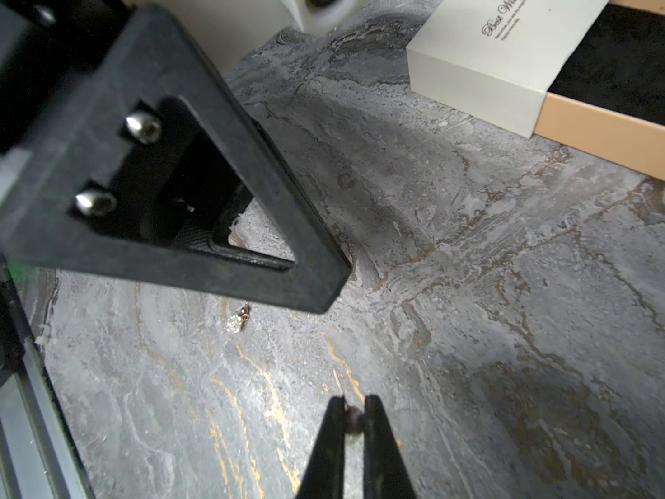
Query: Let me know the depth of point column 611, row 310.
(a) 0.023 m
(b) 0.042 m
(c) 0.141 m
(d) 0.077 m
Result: c
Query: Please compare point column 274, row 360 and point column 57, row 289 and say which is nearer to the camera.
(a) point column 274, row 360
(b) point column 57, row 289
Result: a
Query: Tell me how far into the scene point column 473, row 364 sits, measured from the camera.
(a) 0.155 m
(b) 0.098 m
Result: a
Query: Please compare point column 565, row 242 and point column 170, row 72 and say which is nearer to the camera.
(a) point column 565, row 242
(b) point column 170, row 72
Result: b
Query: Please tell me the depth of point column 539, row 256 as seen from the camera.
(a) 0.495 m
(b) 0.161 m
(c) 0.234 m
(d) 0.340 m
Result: b
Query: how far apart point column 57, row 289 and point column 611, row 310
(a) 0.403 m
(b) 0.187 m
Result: a
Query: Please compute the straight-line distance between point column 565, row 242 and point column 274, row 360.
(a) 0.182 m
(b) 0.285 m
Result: a
